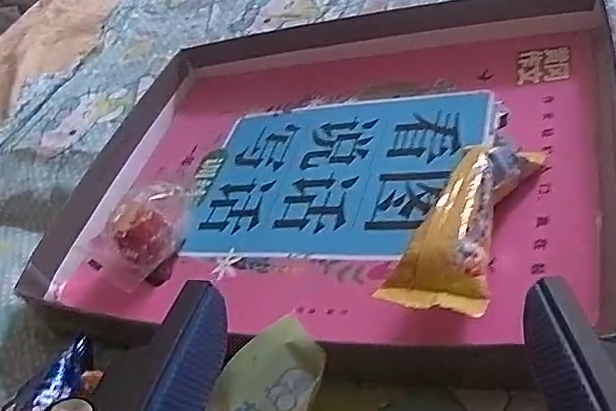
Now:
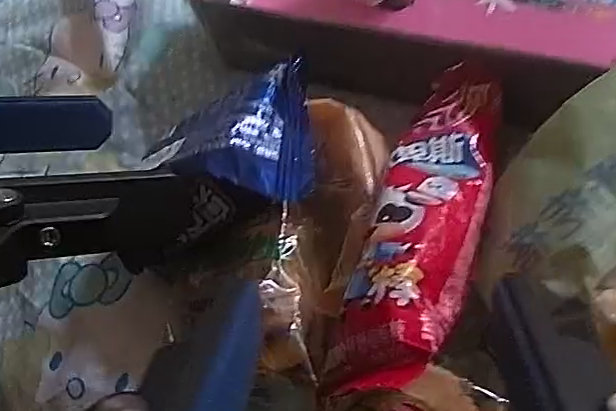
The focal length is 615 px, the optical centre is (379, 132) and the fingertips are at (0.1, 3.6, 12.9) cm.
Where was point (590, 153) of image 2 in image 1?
[234, 401]
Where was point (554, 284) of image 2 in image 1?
out of view
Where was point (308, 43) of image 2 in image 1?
[96, 321]
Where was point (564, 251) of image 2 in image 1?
out of view
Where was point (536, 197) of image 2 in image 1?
out of view
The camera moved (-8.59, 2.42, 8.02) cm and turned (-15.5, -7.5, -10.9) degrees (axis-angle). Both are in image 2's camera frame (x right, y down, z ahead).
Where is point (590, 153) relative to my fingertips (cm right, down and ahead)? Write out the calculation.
In image 1: (234, 401)
Lens distortion: too large to triangulate
Depth: about 14.1 cm
Right of the camera: about 5.1 cm
Down from the camera: about 0.5 cm
Offset = (right, down, depth) - fingertips = (5.1, 0.5, 14.1) - (0.1, 3.6, 12.9) = (5.0, -3.1, 1.2) cm
Between the fingers? no
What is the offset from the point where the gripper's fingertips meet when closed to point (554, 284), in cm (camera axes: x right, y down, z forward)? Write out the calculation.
In image 1: out of view, so can't triangulate
Depth: about 13.1 cm
Right of the camera: about 3.9 cm
Down from the camera: about 3.4 cm
Offset = (right, down, depth) - fingertips = (3.9, 3.4, 13.1) - (0.1, 3.6, 12.9) = (3.8, -0.2, 0.2) cm
Between the fingers? maybe
